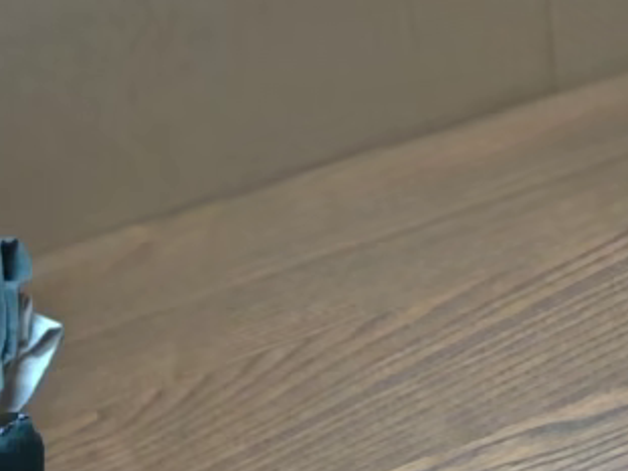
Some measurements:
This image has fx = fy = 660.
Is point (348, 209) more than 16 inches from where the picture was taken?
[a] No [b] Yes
[b]
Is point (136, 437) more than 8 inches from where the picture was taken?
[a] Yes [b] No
[a]
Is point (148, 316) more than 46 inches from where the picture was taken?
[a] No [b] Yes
[a]
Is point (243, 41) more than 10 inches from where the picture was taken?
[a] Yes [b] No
[a]
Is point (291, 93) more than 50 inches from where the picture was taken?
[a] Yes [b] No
[b]
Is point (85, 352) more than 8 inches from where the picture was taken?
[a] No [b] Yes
[b]
